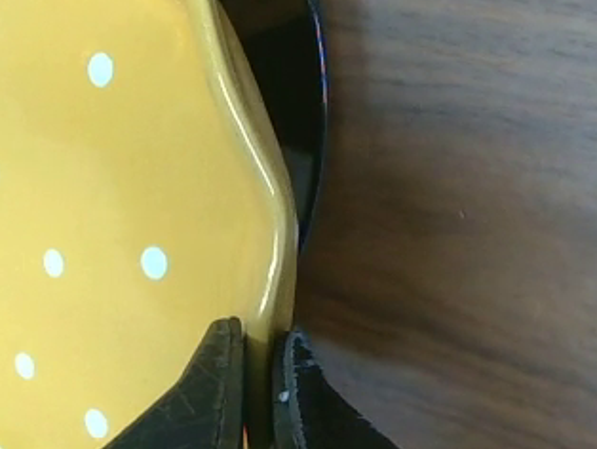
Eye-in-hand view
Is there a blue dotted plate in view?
no
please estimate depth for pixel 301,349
127 mm
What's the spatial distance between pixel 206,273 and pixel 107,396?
45 mm
